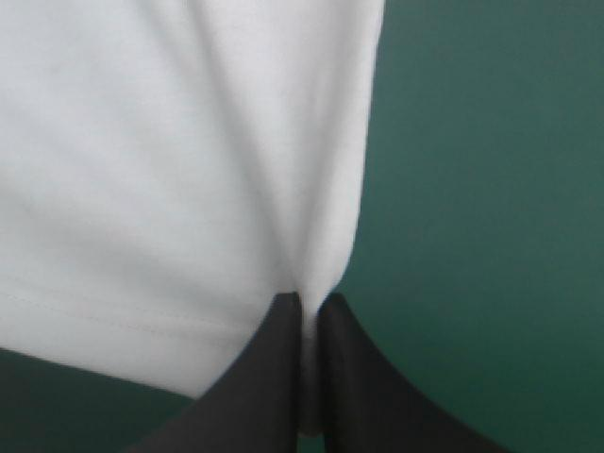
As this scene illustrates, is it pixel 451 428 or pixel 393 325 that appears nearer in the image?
pixel 451 428

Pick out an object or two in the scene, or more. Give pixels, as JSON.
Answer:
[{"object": "T-shirt", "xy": [159, 160]}]

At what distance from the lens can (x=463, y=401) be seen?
278 millimetres

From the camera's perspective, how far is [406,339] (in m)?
0.27

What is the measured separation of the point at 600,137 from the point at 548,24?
70mm

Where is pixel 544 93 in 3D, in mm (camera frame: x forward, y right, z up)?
(260, 134, 61)

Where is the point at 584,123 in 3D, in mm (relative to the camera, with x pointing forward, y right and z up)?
(264, 159, 46)

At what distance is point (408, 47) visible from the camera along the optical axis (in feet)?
0.83

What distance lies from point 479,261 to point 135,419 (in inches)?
8.51

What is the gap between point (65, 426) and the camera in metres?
0.27

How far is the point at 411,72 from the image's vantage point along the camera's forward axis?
0.833 feet

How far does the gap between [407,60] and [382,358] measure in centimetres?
20.2

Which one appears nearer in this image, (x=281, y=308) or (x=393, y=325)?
(x=281, y=308)

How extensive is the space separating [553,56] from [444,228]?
111mm

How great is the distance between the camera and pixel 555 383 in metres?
0.28

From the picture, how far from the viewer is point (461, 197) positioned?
0.864ft

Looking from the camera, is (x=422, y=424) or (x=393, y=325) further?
(x=393, y=325)

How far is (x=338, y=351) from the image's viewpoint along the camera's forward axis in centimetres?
9.1
